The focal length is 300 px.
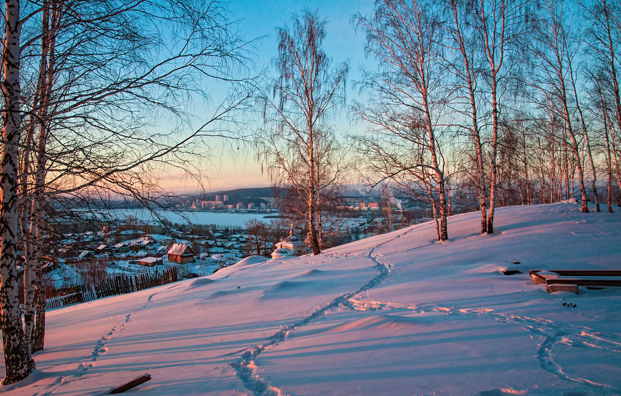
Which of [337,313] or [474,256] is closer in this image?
[337,313]

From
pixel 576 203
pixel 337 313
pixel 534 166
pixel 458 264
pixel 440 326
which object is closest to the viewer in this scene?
pixel 440 326

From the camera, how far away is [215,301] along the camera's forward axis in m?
7.11

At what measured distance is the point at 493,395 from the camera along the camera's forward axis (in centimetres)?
280

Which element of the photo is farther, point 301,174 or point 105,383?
point 301,174

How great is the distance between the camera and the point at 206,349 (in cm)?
445

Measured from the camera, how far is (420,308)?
5444mm

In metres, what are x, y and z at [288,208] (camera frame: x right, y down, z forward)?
(-1.43, 0.67, 19.21)

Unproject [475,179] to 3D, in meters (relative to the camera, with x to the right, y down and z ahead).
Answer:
(13.06, -1.50, 23.89)

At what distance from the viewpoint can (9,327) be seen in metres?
3.70

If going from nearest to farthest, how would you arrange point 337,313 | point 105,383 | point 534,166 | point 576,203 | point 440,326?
point 105,383 < point 440,326 < point 337,313 < point 576,203 < point 534,166

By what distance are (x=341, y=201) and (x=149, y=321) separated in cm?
1402

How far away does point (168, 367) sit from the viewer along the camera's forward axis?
3924 mm

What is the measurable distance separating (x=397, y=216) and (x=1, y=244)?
114 ft

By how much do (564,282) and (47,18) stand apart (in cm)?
1035

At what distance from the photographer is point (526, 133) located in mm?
15050

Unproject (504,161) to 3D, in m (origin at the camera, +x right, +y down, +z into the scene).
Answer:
(10.72, -2.04, 16.69)

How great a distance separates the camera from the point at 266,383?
333 cm

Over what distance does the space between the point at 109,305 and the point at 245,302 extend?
18.0 feet

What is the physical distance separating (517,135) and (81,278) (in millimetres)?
26778

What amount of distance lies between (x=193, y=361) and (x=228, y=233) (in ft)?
208

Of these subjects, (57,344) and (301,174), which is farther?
(301,174)

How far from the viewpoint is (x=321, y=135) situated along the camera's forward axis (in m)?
15.1
